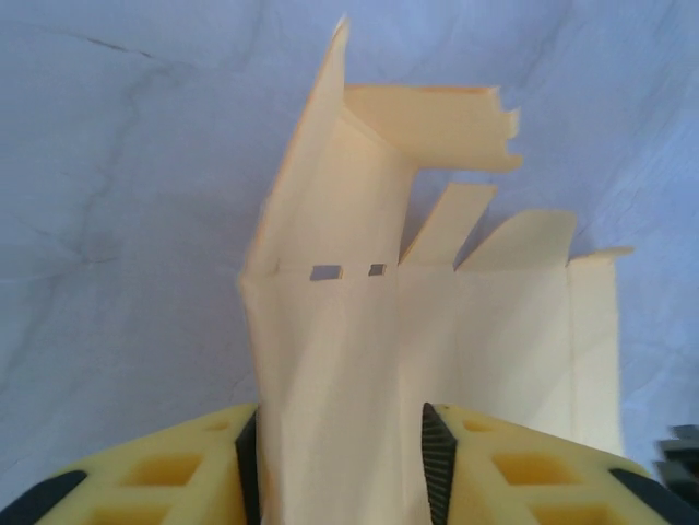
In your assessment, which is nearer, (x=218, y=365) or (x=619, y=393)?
(x=218, y=365)

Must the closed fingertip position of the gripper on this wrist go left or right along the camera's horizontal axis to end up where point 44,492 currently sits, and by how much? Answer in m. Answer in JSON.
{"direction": "left", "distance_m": 0.041}

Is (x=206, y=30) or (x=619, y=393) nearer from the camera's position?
(x=206, y=30)

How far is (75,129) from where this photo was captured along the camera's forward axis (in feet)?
0.43

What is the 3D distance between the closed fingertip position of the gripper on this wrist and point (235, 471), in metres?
0.03

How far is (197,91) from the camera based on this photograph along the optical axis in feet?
0.49

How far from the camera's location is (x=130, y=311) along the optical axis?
13.9 cm

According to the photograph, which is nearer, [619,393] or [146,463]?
[146,463]

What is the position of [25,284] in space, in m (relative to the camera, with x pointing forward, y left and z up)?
(0.124, 0.093, -0.006)

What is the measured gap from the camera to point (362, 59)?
0.19 m

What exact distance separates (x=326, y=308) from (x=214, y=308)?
4.2cm

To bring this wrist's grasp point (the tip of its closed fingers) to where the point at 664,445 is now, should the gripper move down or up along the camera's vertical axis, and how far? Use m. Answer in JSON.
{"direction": "down", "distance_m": 0.033}

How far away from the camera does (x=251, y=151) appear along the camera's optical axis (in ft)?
0.53

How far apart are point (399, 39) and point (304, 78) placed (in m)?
0.06

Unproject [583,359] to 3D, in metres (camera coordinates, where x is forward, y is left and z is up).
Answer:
(0.283, -0.160, -0.063)

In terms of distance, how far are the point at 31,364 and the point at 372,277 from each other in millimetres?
117

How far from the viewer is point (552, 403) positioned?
0.865 feet

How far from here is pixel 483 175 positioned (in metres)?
0.23

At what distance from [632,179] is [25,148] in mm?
367

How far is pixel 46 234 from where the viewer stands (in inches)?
4.99

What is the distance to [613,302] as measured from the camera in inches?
11.93

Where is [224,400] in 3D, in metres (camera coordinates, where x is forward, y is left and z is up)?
(0.155, 0.043, -0.050)

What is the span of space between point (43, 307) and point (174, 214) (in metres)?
0.05

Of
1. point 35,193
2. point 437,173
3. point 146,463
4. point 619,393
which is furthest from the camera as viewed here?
point 619,393

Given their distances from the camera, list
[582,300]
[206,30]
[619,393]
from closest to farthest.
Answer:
[206,30] → [582,300] → [619,393]

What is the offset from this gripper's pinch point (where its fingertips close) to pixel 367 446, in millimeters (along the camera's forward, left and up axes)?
(73, -9, -36)

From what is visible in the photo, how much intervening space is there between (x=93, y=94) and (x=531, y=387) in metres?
0.26
